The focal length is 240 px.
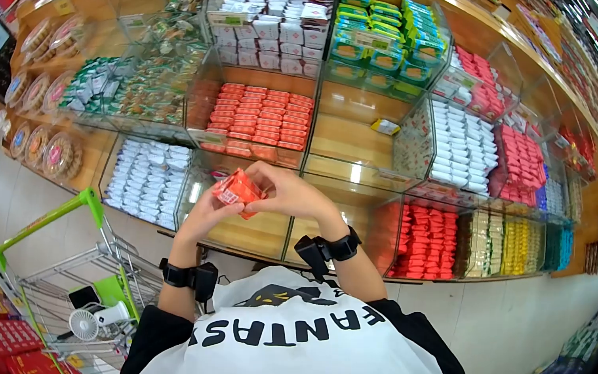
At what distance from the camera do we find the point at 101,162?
0.78 meters

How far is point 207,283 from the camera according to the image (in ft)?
1.15

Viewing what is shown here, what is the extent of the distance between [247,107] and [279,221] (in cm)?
37.2

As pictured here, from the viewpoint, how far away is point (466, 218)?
0.68 meters

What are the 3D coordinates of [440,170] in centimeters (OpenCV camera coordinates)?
(34.5, -3.4, 51.9)

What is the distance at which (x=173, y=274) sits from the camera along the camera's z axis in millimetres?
337

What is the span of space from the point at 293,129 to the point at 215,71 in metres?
0.28

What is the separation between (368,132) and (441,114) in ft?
0.88

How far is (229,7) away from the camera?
45.8 cm

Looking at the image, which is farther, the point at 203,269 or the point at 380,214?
the point at 380,214

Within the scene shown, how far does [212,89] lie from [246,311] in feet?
1.91

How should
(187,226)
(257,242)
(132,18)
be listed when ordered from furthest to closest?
(257,242), (132,18), (187,226)

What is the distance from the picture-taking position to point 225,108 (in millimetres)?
651

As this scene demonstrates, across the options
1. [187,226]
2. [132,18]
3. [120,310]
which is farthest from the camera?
[120,310]

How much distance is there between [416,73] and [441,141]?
7.27 inches

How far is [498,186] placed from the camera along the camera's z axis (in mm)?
540

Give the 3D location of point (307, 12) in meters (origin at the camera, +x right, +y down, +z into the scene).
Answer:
(0.029, -0.390, 0.445)

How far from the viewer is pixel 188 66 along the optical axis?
50.8cm

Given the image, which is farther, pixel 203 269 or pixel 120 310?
pixel 120 310

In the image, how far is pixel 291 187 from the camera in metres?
0.34

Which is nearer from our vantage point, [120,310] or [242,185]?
[242,185]

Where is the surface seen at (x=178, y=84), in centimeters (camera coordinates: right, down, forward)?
(-28.6, -24.3, 49.2)

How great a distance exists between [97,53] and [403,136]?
1168 mm
